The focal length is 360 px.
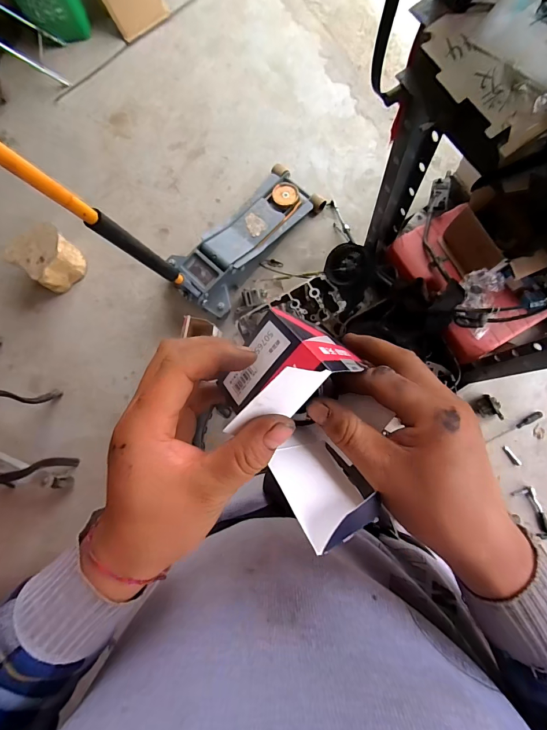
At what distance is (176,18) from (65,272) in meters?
1.335

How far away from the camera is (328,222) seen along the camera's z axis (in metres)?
1.450

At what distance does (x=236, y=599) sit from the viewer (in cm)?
24.0

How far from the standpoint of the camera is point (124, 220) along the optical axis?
154.6 cm

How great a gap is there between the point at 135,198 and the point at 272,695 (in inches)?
69.01

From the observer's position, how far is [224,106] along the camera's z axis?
62.68 inches

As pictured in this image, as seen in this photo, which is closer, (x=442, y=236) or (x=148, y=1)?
(x=442, y=236)

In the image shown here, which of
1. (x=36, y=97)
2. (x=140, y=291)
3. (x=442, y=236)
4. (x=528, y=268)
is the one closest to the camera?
(x=528, y=268)

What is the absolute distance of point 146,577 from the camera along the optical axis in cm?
20.2

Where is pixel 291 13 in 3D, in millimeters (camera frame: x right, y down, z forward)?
(86, -1665, 1699)

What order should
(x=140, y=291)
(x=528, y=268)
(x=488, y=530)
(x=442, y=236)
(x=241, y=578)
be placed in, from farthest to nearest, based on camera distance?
1. (x=140, y=291)
2. (x=442, y=236)
3. (x=528, y=268)
4. (x=241, y=578)
5. (x=488, y=530)

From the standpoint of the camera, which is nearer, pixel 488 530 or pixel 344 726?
pixel 344 726

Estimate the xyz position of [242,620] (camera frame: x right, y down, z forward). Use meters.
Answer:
(-0.019, 0.158, 0.222)

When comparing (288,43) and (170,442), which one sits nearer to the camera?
(170,442)

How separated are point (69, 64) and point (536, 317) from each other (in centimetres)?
222.9

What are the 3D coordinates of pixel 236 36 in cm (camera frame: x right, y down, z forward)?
(-17.9, -157.9, 172.2)

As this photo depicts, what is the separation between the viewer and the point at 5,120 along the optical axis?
64.68 inches

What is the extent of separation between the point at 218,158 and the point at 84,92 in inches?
28.48

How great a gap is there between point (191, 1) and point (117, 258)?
4.309 ft

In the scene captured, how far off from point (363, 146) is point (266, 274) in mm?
681

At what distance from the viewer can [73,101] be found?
162.8cm

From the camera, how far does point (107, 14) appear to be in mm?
1652

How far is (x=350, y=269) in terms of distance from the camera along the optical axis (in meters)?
1.264
